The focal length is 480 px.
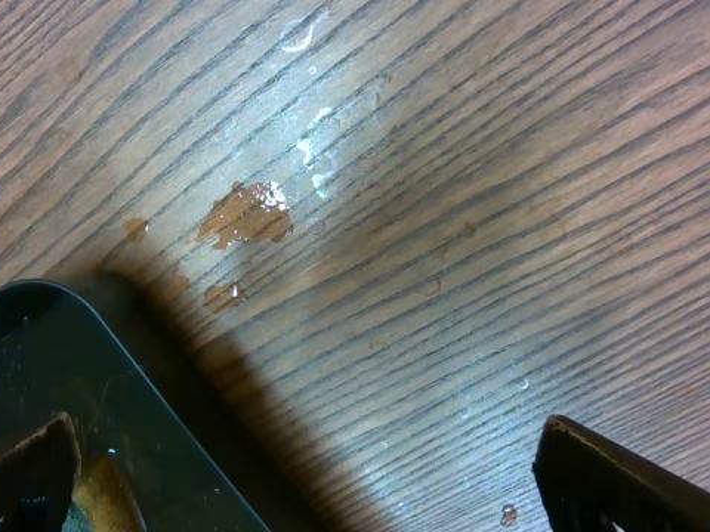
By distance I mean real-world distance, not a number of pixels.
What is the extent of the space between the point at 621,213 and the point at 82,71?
8.07 inches

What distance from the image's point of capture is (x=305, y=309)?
0.191 meters

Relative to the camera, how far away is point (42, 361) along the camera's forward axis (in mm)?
191

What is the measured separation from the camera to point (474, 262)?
18.6 cm

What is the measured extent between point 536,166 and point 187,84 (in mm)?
130

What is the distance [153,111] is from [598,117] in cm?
15.9

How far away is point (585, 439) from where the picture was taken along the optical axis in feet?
0.276

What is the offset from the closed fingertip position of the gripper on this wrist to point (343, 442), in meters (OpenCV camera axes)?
(0.005, 0.041, 0.110)

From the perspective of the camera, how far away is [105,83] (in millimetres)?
170

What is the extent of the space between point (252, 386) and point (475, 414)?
0.092m

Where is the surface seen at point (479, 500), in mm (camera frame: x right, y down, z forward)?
(53, 100, 211)

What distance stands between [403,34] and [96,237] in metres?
0.139

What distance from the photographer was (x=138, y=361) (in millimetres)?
156

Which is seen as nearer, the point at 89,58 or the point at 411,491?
the point at 89,58

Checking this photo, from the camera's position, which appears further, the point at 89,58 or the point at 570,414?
the point at 570,414

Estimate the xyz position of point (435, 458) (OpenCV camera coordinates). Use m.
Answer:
(0.033, 0.081, 0.206)

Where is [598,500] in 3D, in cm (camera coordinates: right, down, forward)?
(3.9, 3.7, 8.0)

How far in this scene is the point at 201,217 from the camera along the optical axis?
18.2 cm

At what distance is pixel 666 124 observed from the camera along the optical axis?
175 mm

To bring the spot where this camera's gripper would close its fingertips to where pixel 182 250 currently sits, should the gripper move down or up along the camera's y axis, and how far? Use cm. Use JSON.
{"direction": "up", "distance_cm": 4.1}

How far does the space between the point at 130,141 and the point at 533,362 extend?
0.178m

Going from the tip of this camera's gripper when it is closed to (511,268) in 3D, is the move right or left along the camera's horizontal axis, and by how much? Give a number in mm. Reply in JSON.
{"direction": "right", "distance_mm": 68}

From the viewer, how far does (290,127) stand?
17.4cm

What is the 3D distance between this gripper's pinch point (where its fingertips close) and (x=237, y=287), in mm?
104
